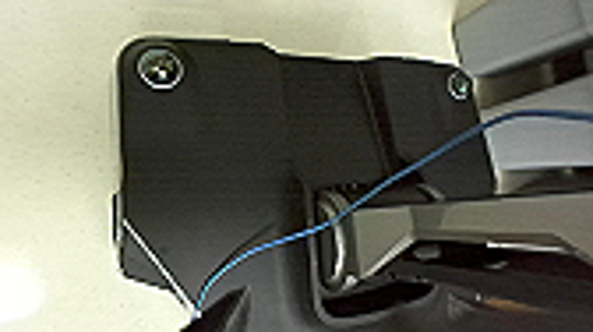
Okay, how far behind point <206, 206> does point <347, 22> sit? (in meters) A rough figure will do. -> Roughly 0.49 metres.
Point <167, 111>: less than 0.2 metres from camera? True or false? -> false
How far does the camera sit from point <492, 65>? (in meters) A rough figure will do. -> I'd say 0.96 metres.
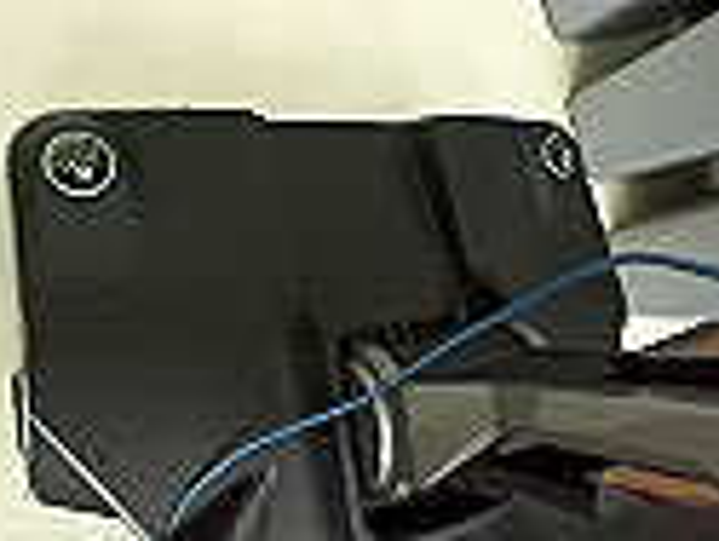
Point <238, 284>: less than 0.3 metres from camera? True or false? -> false
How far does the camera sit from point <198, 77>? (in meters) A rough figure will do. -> I'd say 0.76 metres.
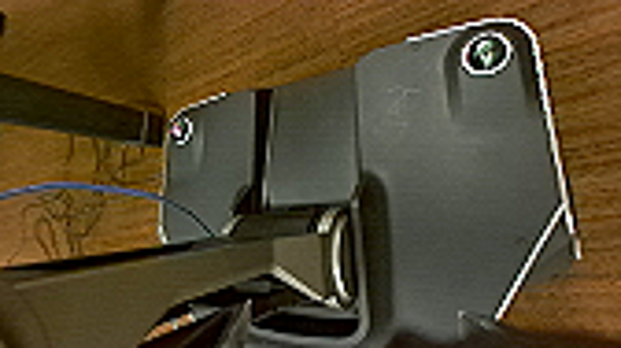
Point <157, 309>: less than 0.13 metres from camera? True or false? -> false
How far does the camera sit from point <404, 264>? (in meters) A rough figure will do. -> I'd say 0.42 metres.
